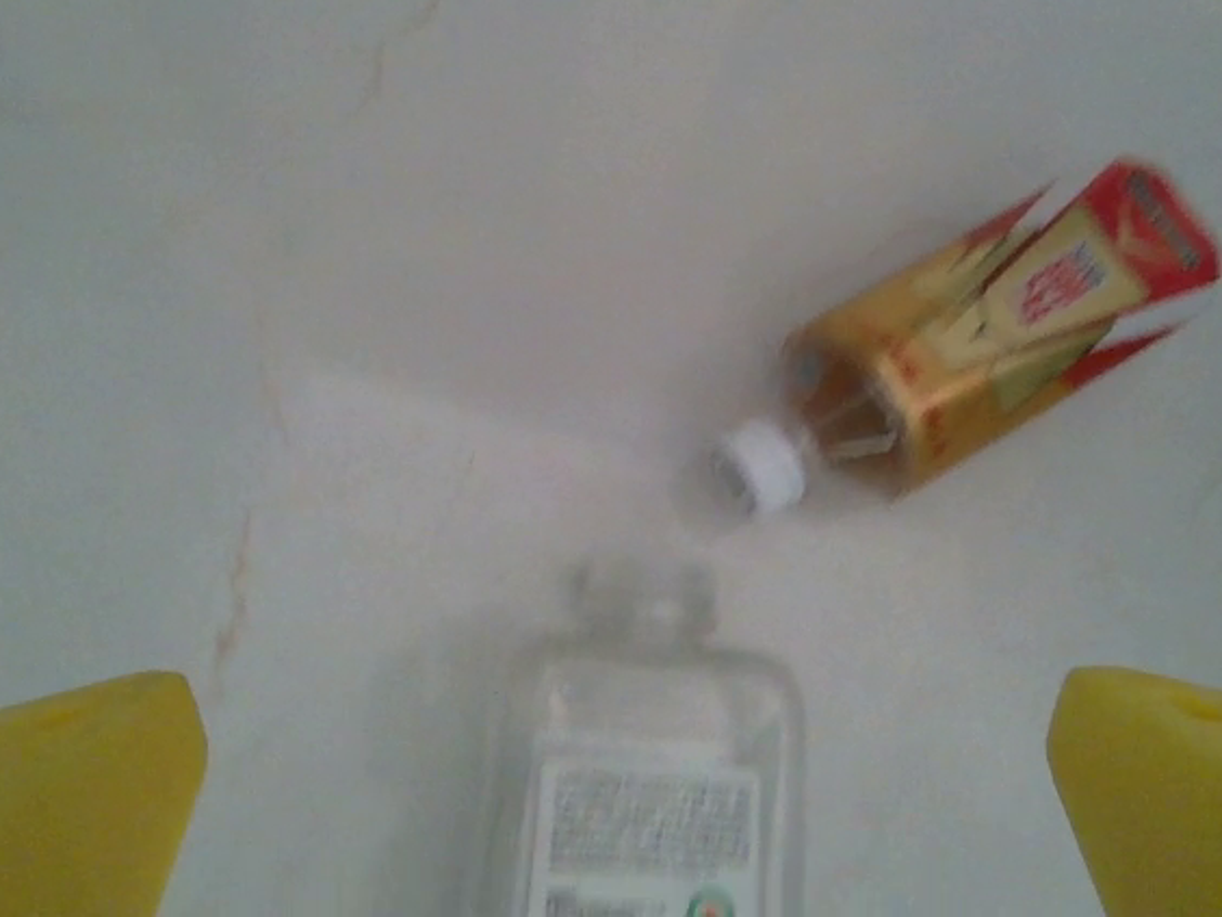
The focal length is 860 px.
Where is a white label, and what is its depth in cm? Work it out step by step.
Position in the image: (633, 840)
Edge pixels: (536, 837), (757, 837)
Apparent size = 757 - 536 = 221 px
Physical size ≈ 5.9 cm
Depth = focal length × physical size / apparent size = 860 × 5.9 / 221 = 23.0 cm
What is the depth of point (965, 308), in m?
0.261
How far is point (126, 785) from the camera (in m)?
0.082
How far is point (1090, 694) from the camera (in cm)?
8.6
